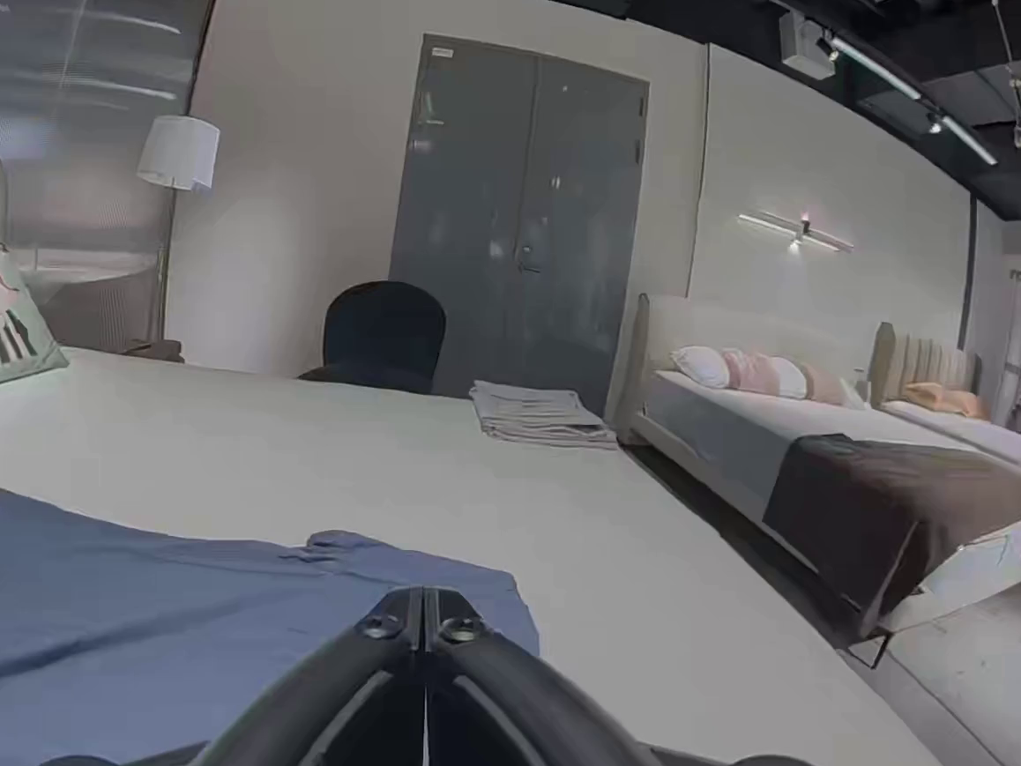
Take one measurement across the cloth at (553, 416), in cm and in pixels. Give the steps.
Real span ≈ 30.1 cm
Edges: (475, 408), (604, 422)
Apparent span = √((604 − 475)² + (422 − 408)²) = 130 px
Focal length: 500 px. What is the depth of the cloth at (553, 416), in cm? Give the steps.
Depth = focal length × real span ÷ apparent span = 500 × 30.1 ÷ 130 = 115.8 cm
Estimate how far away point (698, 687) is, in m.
0.365
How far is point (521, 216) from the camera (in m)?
2.797
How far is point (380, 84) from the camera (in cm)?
258.1
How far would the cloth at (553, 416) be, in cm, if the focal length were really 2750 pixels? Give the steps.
Depth = focal length × real span ÷ apparent span = 2750 × 30.1 ÷ 130 = 636.7 cm
